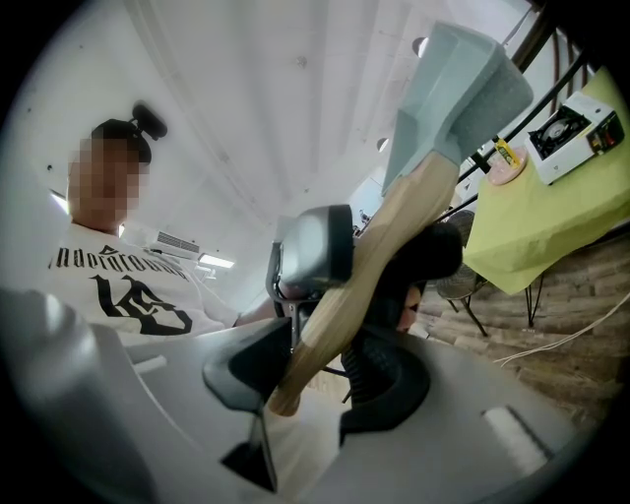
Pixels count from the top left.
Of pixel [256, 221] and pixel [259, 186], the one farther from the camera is pixel [256, 221].
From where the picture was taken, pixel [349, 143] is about 497cm away.
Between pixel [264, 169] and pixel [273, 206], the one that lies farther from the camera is pixel [273, 206].
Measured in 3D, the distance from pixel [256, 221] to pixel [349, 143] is 452cm.
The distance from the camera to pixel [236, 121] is 184cm.
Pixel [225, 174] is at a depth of 223cm.
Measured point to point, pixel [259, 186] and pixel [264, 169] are 45cm apart.
